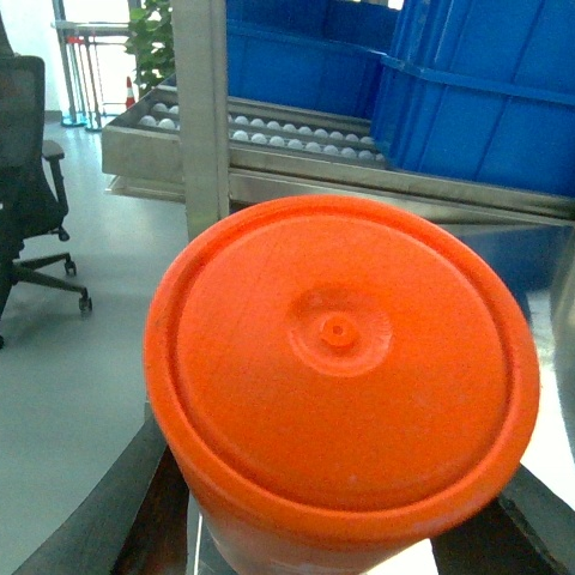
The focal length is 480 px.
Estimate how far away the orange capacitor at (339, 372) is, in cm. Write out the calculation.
True span ~ 4.9 cm
Opposite edges: (172, 452), (509, 292)
Span in pixels = sqrt((509 - 172)**2 + (452 - 292)**2) = 373 px
Distance from the camera = focal length * true span / span in pixels = 480 * 4.9 / 373 = 6.3 cm
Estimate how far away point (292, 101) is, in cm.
118.0
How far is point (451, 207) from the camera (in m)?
0.750
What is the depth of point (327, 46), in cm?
107.9
